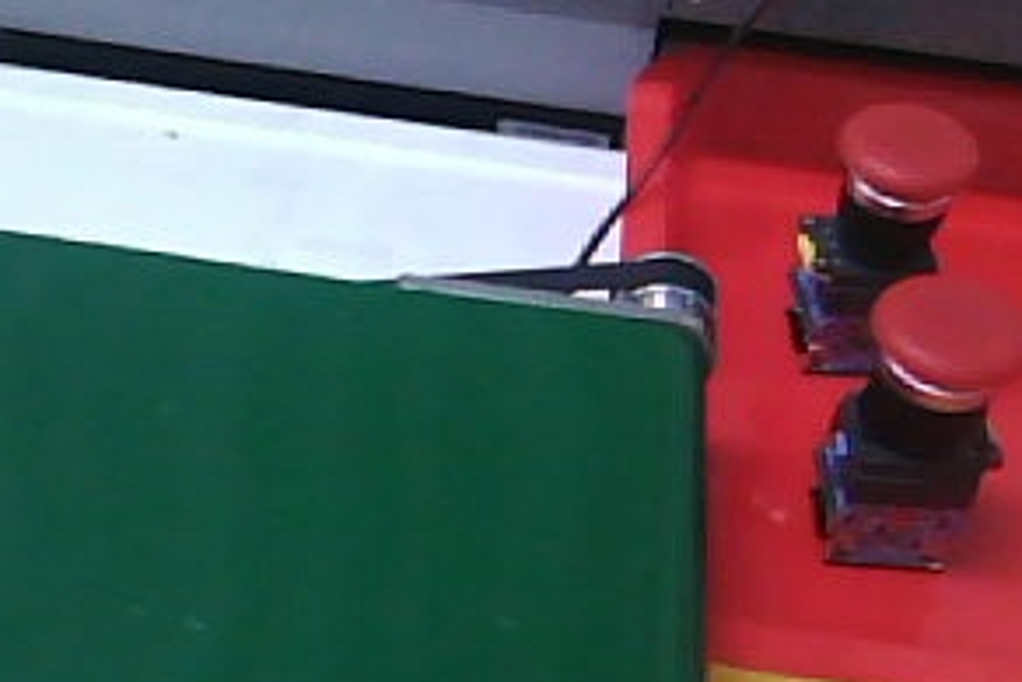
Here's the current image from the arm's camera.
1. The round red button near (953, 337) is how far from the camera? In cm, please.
41.2
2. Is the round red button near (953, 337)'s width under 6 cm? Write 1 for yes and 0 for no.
1
